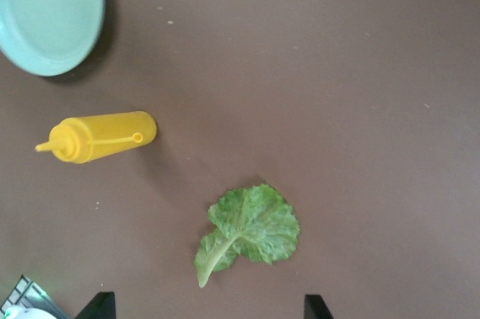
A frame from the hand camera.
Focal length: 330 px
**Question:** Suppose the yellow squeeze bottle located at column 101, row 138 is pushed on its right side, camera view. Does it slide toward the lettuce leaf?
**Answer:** No.

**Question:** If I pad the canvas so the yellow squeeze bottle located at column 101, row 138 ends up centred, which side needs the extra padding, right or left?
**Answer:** Left.

